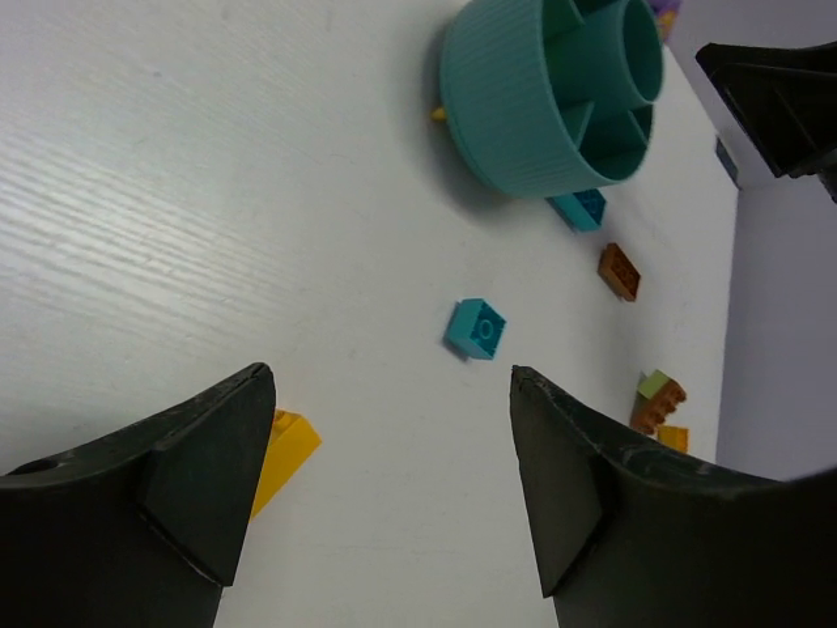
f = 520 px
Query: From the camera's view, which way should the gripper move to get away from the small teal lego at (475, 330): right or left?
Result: left
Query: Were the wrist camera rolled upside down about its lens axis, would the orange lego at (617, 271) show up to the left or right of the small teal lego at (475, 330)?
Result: left
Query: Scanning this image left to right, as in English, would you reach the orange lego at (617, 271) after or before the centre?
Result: after
